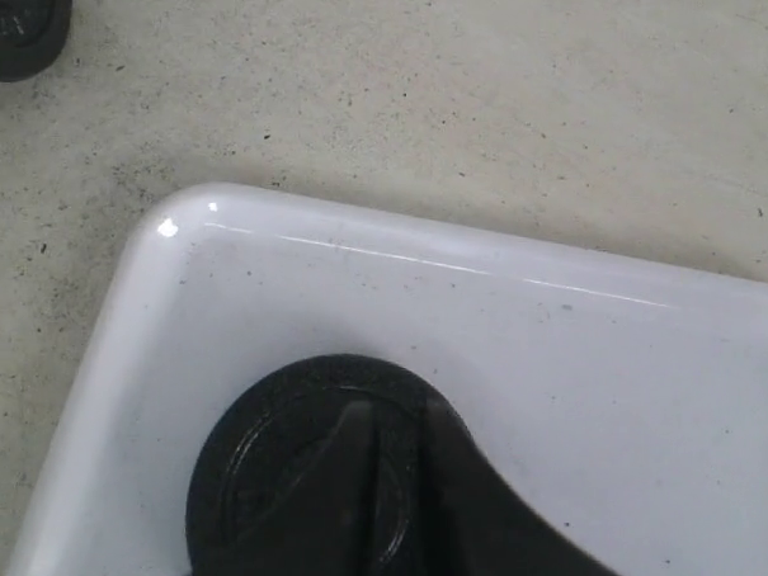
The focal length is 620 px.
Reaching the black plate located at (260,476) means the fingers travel 4 cm to the left, 5 cm down and 6 cm forward.
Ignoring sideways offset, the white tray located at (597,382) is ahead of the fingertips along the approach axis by 9 cm.
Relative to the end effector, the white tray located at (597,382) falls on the right.
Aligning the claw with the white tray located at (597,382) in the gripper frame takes 7 cm to the right and 4 cm down.
